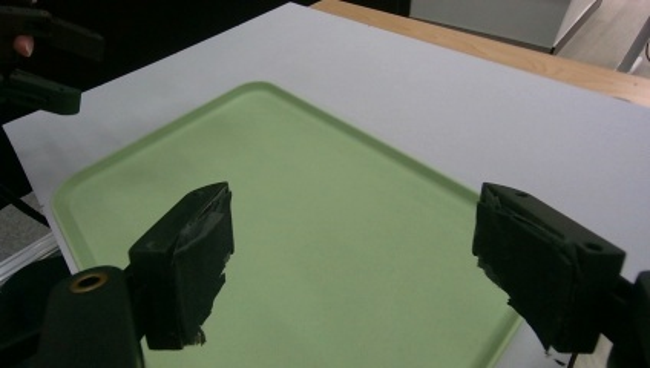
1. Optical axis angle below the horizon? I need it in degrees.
48
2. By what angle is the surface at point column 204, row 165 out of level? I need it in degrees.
1
